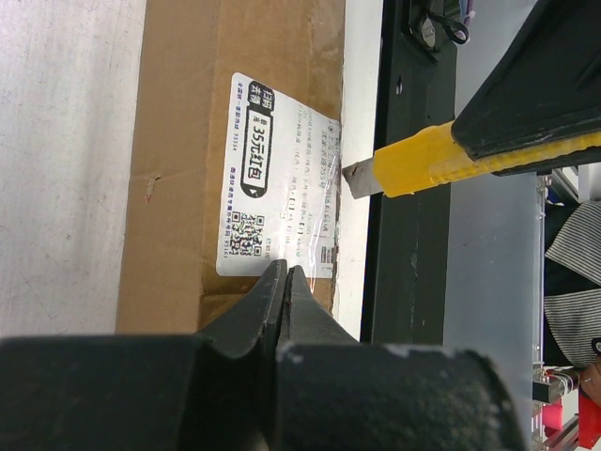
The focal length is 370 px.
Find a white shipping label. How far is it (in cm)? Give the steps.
Location: (283, 150)
Endpoints: (275, 258), (287, 96)
Size in the image = √((287 - 275)² + (258 - 96)²) = 162 px
Actual size ≈ 6.5 cm
Depth = focal length × actual size / size in the image = 370 × 6.5 / 162 = 14.8 cm
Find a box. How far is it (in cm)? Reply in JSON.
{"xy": [285, 44], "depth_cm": 14.7}
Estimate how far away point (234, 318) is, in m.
0.089
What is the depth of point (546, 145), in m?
0.113
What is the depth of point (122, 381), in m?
0.031
